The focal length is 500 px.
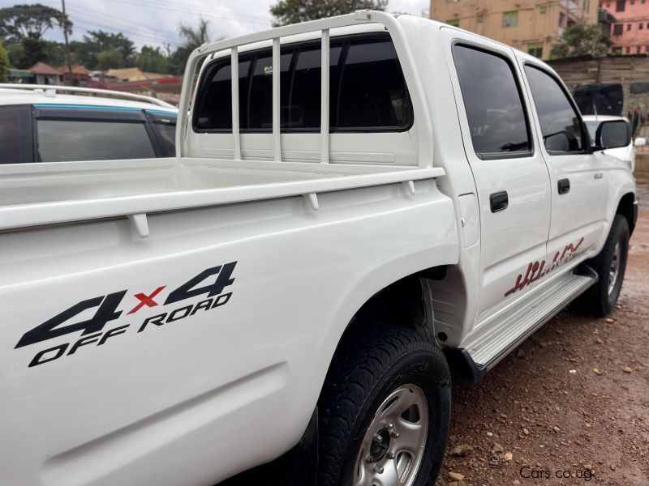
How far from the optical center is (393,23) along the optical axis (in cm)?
207

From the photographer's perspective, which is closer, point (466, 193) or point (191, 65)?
point (466, 193)

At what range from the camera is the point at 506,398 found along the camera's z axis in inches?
125

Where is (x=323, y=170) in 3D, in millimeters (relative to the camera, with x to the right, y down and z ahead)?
(-6, -355, 2457)

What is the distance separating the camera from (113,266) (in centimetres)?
108

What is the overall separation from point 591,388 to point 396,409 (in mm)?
1973

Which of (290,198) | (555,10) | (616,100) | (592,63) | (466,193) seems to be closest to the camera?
(290,198)

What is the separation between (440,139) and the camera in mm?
2123

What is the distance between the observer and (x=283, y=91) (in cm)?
268

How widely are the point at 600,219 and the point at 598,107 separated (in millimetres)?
12585

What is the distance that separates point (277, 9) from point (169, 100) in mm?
17569

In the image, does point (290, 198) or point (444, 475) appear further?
point (444, 475)

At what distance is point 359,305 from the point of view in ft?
5.41

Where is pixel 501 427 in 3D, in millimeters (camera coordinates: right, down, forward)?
(1017, 1058, 2883)

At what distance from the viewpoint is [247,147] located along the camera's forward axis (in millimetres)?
2918

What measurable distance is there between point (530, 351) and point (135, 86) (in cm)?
3720

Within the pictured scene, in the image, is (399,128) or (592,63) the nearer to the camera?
(399,128)

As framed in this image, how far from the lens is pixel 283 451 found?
1540 millimetres

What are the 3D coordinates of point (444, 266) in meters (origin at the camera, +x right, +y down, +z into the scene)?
(0.52, 0.10, 2.17)

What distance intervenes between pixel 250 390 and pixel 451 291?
1197 mm

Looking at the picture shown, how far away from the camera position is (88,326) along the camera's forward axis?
3.41 feet

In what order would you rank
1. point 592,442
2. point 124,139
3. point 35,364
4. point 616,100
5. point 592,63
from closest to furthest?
point 35,364 < point 592,442 < point 124,139 < point 616,100 < point 592,63

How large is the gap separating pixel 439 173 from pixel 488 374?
1994 mm
